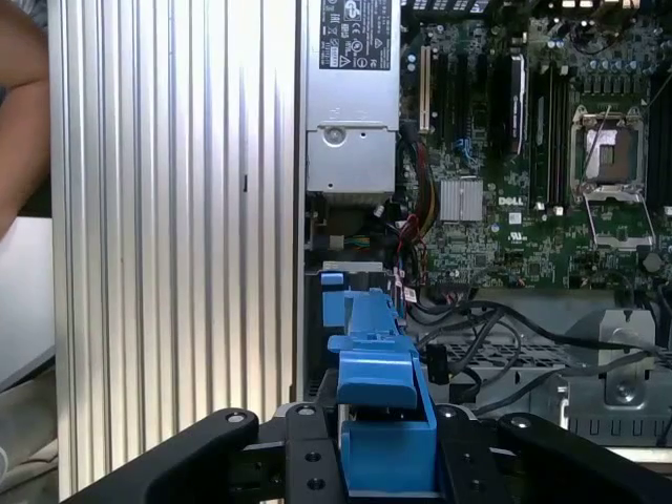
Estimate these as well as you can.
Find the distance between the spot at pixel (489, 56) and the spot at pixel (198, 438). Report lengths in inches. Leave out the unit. 18.0
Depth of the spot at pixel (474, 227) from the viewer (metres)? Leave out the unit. 0.440
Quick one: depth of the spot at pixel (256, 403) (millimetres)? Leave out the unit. 458
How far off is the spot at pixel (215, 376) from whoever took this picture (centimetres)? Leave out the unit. 45.7
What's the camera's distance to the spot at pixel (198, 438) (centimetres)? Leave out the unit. 9.7
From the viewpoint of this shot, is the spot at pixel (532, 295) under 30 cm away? No.
